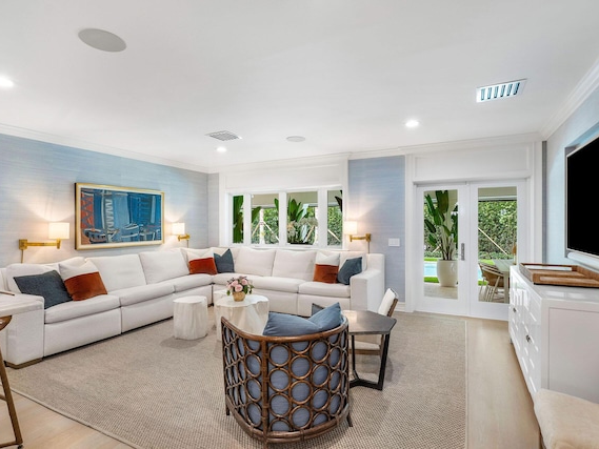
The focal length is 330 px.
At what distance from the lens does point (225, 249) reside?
6.10m

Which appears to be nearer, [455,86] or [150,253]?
[455,86]

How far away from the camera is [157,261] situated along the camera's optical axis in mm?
5161

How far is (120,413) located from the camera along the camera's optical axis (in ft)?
7.79

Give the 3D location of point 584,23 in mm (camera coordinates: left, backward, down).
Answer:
(-1661, -1911, -1170)

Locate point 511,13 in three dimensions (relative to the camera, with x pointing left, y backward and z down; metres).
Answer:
(-1.17, -1.82, -1.17)

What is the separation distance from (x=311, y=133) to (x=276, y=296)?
2.44 m

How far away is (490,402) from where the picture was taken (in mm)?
2529

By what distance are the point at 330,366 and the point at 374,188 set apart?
374 cm

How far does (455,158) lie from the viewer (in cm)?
469

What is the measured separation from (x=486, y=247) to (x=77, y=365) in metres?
5.05

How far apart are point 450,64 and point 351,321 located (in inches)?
83.4

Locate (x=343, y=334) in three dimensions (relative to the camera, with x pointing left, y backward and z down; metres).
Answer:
(-0.27, -2.05, 0.68)

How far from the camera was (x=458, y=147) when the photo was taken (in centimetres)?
463

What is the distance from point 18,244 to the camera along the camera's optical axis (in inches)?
159

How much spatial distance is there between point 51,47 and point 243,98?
1406 millimetres

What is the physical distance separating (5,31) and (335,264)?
4.12 metres

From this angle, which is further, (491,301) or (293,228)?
(293,228)

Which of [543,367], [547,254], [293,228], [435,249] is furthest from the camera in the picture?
[293,228]

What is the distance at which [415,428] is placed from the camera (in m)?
2.17

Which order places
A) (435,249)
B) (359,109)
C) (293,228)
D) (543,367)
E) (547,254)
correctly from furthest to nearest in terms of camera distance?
(293,228), (435,249), (547,254), (359,109), (543,367)

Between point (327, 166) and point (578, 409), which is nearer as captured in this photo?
point (578, 409)

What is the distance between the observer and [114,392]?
8.75 feet
